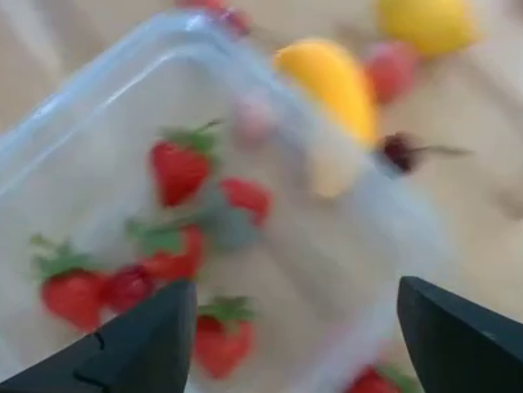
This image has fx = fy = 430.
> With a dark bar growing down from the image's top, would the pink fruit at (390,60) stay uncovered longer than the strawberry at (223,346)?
no
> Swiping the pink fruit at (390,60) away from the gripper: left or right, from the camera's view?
right
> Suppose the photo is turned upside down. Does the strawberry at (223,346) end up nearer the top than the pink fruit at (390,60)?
yes
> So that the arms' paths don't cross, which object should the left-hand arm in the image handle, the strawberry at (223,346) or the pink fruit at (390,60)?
the strawberry
